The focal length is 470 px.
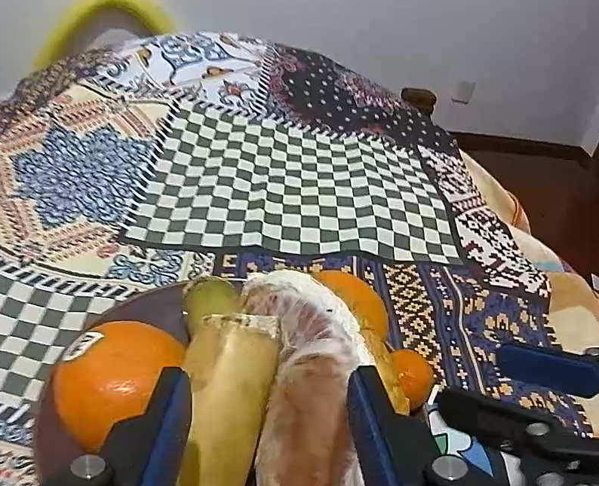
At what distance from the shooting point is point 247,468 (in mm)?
159

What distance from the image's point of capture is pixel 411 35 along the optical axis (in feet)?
4.785

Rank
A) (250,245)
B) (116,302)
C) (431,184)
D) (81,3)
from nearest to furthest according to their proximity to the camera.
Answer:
1. (116,302)
2. (250,245)
3. (431,184)
4. (81,3)

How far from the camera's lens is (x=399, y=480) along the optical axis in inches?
2.95

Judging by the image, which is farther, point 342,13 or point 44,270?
point 342,13

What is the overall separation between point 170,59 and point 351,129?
22.3 cm

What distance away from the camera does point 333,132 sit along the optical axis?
50.0 centimetres

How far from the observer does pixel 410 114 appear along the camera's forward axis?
58.0 centimetres

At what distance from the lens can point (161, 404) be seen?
0.098 meters

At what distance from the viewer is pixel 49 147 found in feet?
1.248

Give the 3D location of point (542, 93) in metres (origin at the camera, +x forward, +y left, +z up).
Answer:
(1.762, -1.065, 0.658)

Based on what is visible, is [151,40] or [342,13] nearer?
[151,40]

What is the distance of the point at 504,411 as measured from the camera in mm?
149

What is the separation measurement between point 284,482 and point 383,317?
4.37 inches

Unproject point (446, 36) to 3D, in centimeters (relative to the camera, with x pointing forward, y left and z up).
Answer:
(148.7, -53.0, 73.9)

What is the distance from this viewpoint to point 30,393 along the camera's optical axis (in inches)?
8.18

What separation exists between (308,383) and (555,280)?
0.942 feet

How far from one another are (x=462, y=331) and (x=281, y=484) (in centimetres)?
18.3

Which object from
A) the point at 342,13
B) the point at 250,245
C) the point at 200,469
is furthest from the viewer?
the point at 342,13

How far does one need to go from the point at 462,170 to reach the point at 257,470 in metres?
0.448

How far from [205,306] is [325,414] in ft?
0.351

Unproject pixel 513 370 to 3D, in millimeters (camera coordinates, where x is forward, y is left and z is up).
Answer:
(197, -102, -59)

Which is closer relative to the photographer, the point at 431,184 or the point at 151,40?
the point at 431,184
